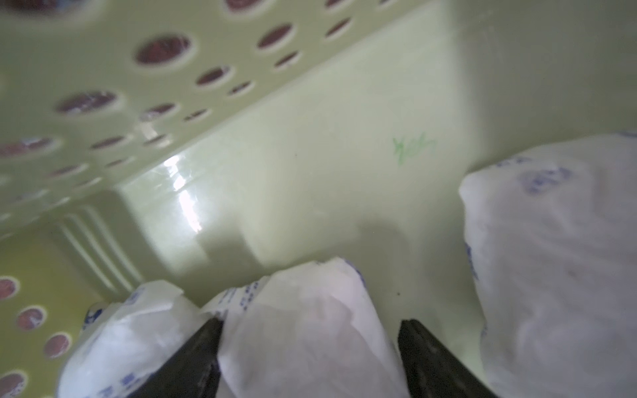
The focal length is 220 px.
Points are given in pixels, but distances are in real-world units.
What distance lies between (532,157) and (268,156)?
100 mm

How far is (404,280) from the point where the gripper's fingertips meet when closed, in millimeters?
49

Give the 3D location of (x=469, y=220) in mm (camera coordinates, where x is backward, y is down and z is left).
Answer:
(-88, 7, -62)

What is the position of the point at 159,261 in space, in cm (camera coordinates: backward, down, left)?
(-10.9, 2.8, 7.4)

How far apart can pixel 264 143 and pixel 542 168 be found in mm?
102

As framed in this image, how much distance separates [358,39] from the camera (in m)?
0.079

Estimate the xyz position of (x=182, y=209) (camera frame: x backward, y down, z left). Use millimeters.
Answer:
(-101, 4, 58)

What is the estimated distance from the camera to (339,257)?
0.346 feet

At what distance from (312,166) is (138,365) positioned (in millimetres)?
90

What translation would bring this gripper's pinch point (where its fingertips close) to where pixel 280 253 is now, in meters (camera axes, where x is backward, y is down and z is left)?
(-0.011, -0.027, 0.016)

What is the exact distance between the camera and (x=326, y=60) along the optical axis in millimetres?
82

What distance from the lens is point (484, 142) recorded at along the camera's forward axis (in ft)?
0.295

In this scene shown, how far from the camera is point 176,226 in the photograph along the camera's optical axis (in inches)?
4.07

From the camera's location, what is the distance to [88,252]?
0.356 ft

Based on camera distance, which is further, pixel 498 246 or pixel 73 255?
pixel 73 255

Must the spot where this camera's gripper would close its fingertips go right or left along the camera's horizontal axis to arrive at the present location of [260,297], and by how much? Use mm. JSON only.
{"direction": "left", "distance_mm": 20}

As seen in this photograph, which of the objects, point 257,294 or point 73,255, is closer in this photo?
point 257,294

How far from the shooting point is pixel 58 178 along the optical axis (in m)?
0.070

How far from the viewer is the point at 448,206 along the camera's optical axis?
97mm

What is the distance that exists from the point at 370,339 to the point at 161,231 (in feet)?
0.326

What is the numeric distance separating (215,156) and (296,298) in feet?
0.204

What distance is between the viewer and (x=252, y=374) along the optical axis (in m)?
0.073

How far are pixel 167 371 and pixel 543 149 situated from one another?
0.480 feet
